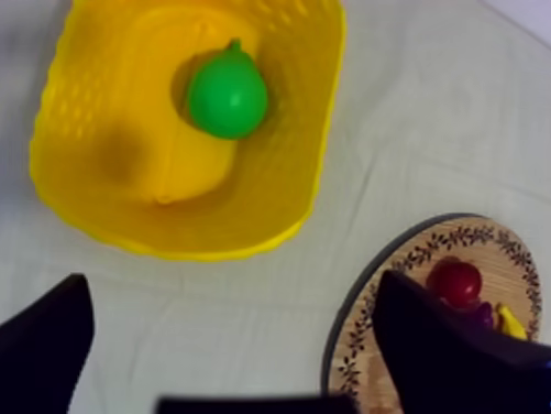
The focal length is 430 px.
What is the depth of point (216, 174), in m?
0.390
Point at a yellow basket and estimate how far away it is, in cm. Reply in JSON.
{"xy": [79, 144], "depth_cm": 31.8}
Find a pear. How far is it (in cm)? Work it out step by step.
Pixel: (228, 96)
Opposite edges: (202, 64), (255, 129)
Size in pixels = sqrt((255 - 202)**2 + (129 - 64)**2) = 84 px
Physical size ~ 6.8 cm
Distance = focal length * physical size / size in pixels = 430 * 6.8 / 84 = 34.8 cm
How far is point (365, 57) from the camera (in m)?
0.402
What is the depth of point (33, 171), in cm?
24.5
